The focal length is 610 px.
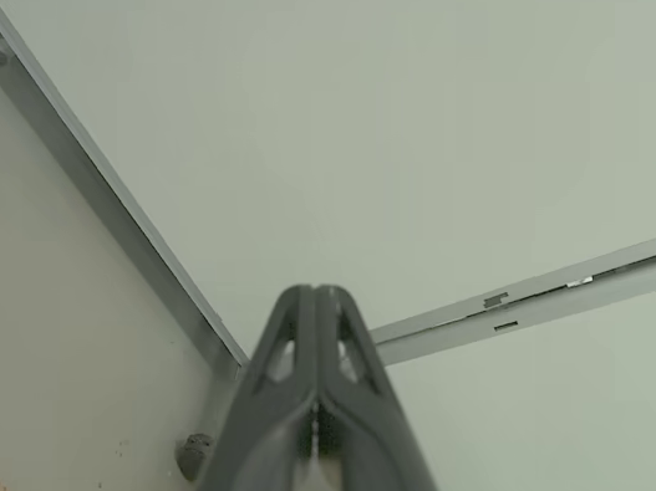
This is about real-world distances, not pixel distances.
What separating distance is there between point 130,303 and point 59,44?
14.28 inches

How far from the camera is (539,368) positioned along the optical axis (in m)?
0.959

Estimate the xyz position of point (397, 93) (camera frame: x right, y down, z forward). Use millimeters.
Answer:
(84, -182, 743)

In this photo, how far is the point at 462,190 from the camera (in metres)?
0.807

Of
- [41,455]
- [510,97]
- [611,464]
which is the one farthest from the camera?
[611,464]

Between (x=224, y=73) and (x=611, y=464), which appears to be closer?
(x=224, y=73)

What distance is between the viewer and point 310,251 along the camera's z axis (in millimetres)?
866

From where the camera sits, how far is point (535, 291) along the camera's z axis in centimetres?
89.0

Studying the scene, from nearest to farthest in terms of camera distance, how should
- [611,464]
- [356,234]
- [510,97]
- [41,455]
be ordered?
[41,455] → [510,97] → [356,234] → [611,464]

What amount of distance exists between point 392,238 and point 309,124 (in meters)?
0.197

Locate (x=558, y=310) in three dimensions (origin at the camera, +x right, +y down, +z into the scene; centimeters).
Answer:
(33.7, 9.4, 90.1)

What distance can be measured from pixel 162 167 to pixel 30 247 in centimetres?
19.7

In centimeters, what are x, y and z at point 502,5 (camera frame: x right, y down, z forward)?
(19.1, -26.3, 68.4)

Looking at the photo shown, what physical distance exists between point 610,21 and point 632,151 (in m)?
0.165

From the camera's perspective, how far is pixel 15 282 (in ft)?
2.257

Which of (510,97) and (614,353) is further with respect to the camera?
(614,353)

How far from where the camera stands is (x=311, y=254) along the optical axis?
86.8cm

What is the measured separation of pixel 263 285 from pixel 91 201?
0.916ft

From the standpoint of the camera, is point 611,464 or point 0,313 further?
point 611,464

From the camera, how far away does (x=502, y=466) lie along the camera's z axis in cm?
108.1

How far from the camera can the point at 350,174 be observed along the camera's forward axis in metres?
0.802

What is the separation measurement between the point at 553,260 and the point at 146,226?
571mm

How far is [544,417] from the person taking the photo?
1013 mm
